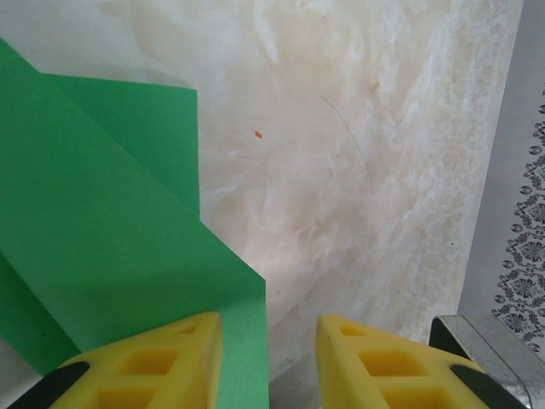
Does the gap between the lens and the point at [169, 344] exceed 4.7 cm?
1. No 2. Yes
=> 2
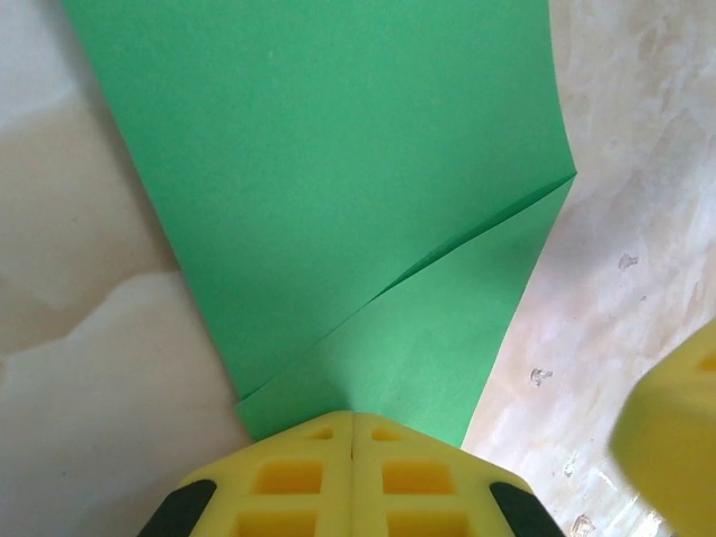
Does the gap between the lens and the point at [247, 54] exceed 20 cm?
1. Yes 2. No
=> 2
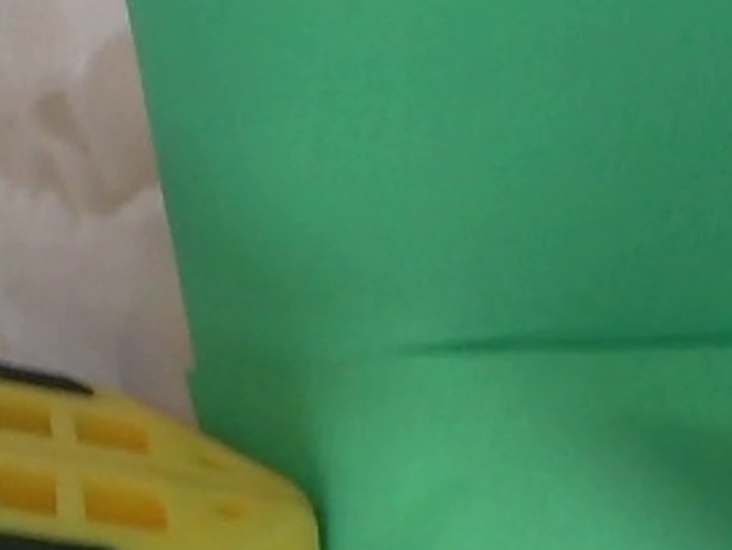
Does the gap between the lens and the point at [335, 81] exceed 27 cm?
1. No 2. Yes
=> 1
